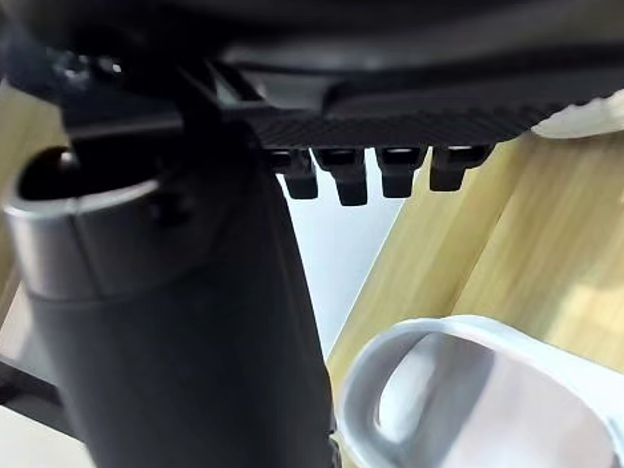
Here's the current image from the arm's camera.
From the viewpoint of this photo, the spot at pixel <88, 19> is 5.1 centimetres away.
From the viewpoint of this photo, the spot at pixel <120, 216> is 5.0 centimetres away.
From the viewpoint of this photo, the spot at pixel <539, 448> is 12.6 centimetres away.
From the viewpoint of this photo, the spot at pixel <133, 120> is 5.5 centimetres away.
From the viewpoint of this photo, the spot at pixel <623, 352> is 13.1 centimetres away.
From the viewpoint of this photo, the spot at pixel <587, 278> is 16.9 centimetres away.
